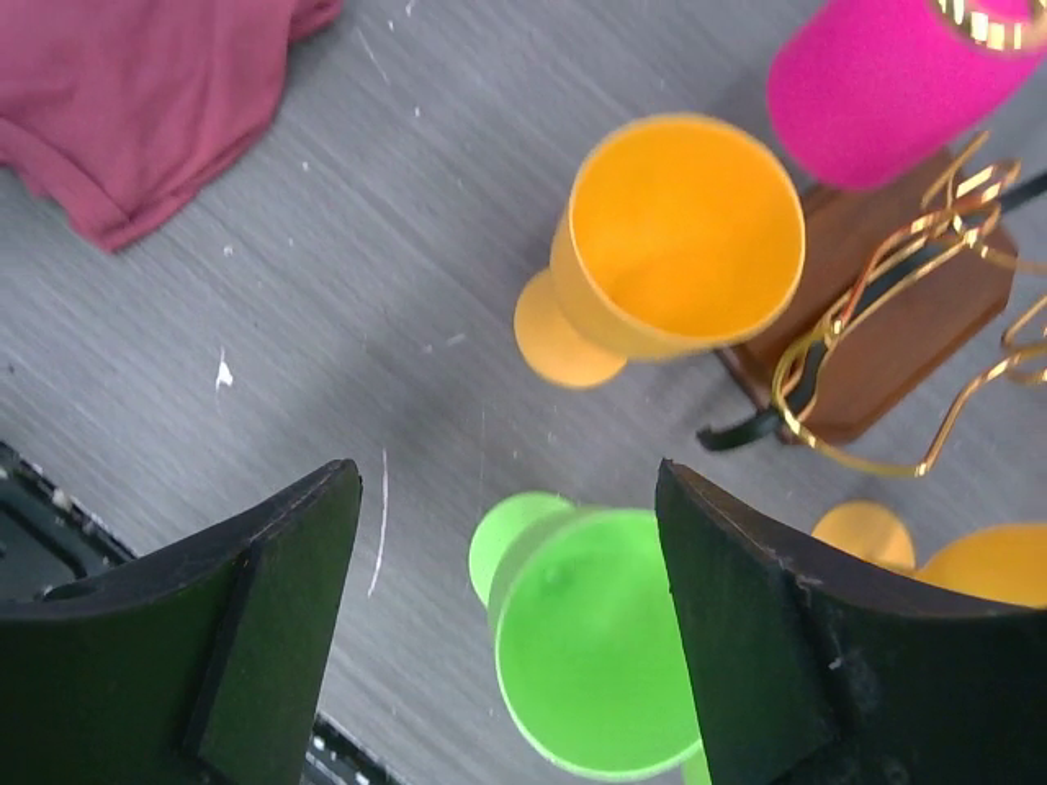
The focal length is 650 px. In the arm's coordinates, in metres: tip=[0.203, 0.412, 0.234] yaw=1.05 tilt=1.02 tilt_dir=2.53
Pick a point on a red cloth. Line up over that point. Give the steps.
Red cloth: at (133, 98)
Spot straight below the gripper: (451, 486)
Error right in the picture ≈ -0.170 m
Error up in the picture ≈ 0.198 m
Picture right, in the arm's axes = (cos(yaw), sin(yaw)) = (cos(1.05), sin(1.05)) = (0.498, 0.867)
Picture up, in the arm's axes = (-sin(yaw), cos(yaw)) = (-0.867, 0.498)
Move = error right × picture right + error up × picture up = -0.170 × (0.498, 0.867) + 0.198 × (-0.867, 0.498) = (-0.256, -0.049) m
New position = tip + move = (0.203, 0.412) + (-0.256, -0.049) = (-0.053, 0.363) m
Length of the move = √((-0.256)² + (-0.049)²) = 0.261 m
Lined up before moving (within 0.02 m)? 0.261 ≥ 0.02, so no
